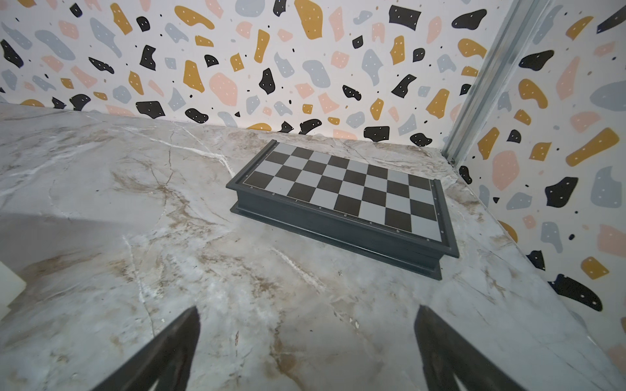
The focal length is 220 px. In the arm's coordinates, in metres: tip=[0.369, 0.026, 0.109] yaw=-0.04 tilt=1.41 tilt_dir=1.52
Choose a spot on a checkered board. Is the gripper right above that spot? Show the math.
Checkered board: pixel (388, 197)
Spot straight below the gripper: below the picture
Error right in the picture ≈ 0.097 m
Error up in the picture ≈ 0.162 m
Picture right, in the arm's axes = (cos(yaw), sin(yaw)) = (cos(-0.04), sin(-0.04)) = (0.999, -0.040)
Picture up, in the arm's axes = (-sin(yaw), cos(yaw)) = (0.040, 0.999)
Move = error right × picture right + error up × picture up = 0.097 × (0.999, -0.040) + 0.162 × (0.040, 0.999) = (0.103, 0.158) m
Goal = tip + move = (0.369, 0.026) + (0.103, 0.158) = (0.472, 0.184) m
Distance to move = √(0.103² + 0.158²) = 0.189 m
Lined up (within 0.02 m)? 0.189 ≥ 0.02, so no
